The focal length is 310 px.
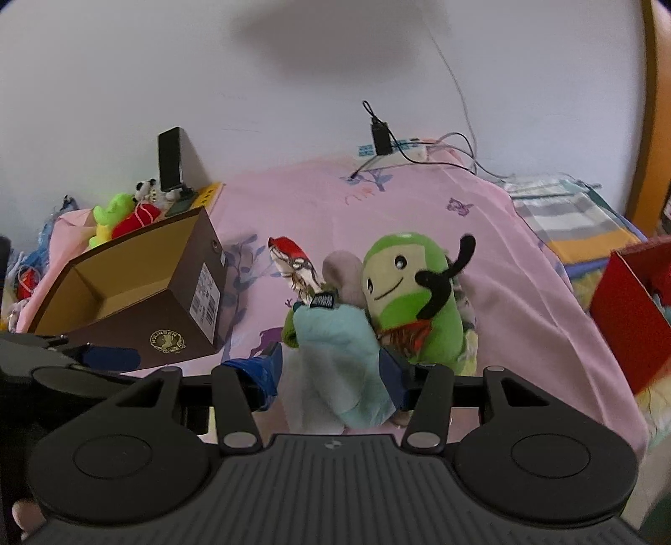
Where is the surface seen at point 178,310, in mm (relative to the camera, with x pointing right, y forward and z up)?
(-167, 303, -40)

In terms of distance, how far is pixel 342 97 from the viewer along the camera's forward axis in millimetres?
671

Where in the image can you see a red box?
[629,319]

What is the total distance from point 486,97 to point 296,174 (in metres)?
0.55

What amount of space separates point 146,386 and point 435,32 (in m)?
0.84

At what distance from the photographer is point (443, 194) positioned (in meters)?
0.53

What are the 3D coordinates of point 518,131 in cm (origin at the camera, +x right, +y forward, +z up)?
(52.9, 72.9, 40.8)

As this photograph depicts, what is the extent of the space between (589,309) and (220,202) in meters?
0.79

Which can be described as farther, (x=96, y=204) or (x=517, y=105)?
(x=96, y=204)

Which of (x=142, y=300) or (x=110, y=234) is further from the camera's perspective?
(x=110, y=234)

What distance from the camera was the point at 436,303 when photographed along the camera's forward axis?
19.9cm

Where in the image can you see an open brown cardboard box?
(139, 294)

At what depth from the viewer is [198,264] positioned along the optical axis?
1.232 ft

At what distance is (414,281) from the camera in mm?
220

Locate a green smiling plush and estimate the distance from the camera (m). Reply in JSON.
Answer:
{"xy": [409, 294], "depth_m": 0.216}

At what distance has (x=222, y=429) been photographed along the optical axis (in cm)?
5.9

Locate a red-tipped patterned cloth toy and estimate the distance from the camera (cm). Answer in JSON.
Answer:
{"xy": [296, 262], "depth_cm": 25.4}

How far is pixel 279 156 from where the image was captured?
29.86 inches

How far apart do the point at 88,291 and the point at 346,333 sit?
21.89 inches

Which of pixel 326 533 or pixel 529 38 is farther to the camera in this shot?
pixel 529 38

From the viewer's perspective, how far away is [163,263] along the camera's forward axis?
1.579 feet
